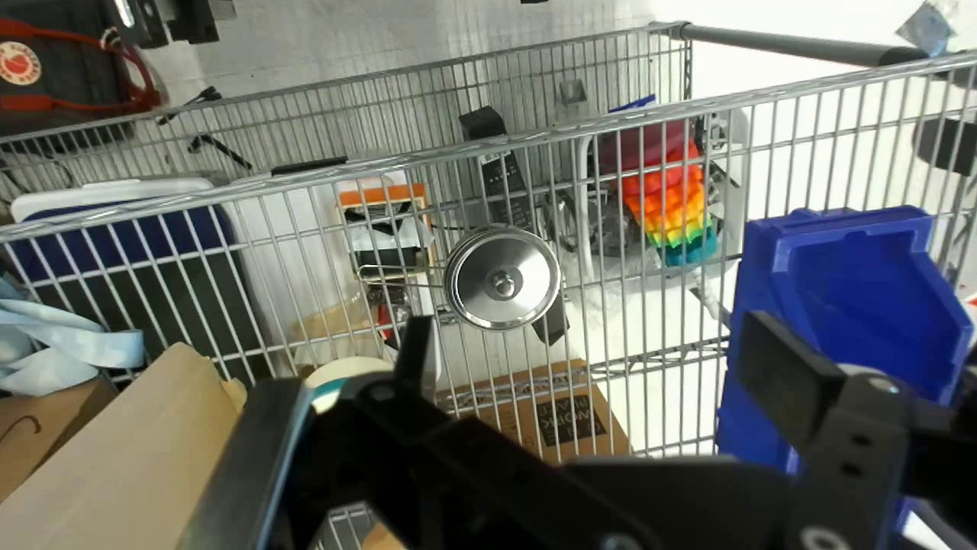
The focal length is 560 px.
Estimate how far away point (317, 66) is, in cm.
106.1
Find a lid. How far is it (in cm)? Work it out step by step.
Position in the image: (504, 268)
Edge pixels: (447, 266), (558, 290)
Size in the image = √((558 − 447)² + (290 − 266)²) = 114 px
True size ≈ 10.5 cm
Distance = focal length × true size / size in the image = 560 × 10.5 / 114 = 51.6 cm
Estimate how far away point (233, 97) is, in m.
1.023
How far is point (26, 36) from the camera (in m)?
0.892
